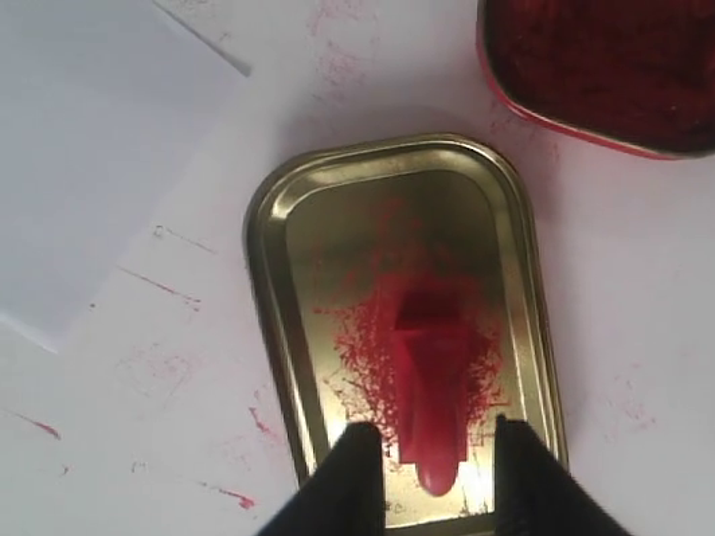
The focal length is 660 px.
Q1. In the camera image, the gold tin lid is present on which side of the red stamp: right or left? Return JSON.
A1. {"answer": "left"}

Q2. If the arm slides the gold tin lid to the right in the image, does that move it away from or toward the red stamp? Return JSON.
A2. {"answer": "toward"}

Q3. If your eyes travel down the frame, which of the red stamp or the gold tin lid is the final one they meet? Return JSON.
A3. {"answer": "the red stamp"}

